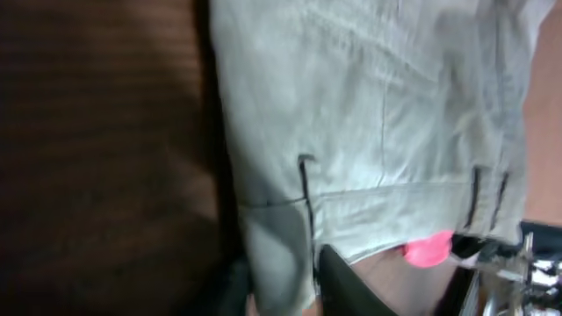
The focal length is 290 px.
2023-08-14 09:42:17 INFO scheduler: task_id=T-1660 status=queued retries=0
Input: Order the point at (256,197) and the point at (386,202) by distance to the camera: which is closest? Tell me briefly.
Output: The point at (256,197) is nearer the lens.
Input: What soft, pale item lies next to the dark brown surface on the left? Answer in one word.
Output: Cloth
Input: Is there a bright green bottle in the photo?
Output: No, there is no bright green bottle in view.
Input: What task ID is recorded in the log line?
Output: T-1660
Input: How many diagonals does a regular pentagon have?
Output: Five diagonals
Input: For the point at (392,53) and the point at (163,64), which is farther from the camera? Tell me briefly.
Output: The point at (392,53) is further away.
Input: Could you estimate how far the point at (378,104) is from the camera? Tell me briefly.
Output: Approximately 15.2 cm.
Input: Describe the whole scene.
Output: A pale grey piece of fabric with visible seams lies across the middle and right of a blurry close-up view. To its left is a dark brown surface, and to its right is a lighter reddish-brown area. A small bright pink spot shows near the fabric's lower edge, and dark parts are visible along the bottom.
